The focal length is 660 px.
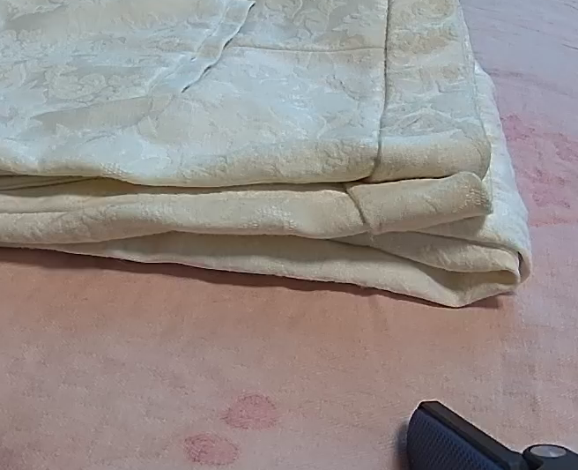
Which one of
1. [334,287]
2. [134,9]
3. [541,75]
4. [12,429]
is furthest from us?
[541,75]

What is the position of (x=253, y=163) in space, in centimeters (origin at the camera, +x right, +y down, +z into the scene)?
(-1.0, -2.0, 18.4)

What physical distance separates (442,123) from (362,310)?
63 millimetres

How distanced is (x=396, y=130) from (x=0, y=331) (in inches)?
5.07

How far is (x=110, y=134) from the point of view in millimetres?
189

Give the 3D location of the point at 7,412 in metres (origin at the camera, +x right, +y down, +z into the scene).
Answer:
(-0.067, 0.043, 0.144)

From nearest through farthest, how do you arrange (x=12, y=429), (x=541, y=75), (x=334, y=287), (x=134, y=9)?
1. (x=12, y=429)
2. (x=334, y=287)
3. (x=134, y=9)
4. (x=541, y=75)

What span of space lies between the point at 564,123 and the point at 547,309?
134 mm

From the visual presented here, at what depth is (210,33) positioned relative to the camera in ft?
0.905

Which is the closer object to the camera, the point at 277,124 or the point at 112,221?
the point at 112,221

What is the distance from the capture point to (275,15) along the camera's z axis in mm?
291

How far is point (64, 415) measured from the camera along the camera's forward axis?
0.146 m

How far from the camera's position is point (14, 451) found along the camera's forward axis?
0.135m

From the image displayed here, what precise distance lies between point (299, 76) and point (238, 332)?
0.380 feet

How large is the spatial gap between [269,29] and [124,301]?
154 mm

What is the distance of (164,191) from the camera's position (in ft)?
0.601

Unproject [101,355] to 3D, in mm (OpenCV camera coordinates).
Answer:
(-48, 31, 162)

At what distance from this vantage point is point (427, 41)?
0.829 ft

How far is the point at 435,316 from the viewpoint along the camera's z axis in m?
0.184

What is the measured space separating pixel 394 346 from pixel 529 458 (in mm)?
80

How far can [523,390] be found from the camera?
164mm

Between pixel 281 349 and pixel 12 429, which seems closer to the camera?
pixel 12 429

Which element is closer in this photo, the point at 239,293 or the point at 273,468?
the point at 273,468
